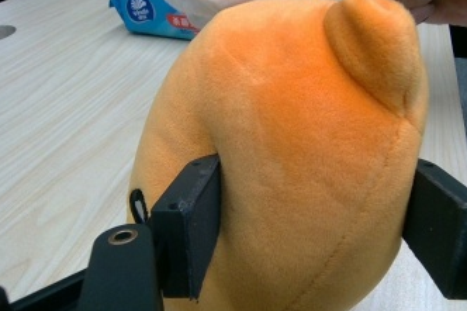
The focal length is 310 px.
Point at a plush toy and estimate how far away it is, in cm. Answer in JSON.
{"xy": [293, 94], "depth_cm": 7.7}
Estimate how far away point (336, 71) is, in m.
0.076
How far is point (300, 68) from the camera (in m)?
0.078
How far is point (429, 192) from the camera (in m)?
0.080
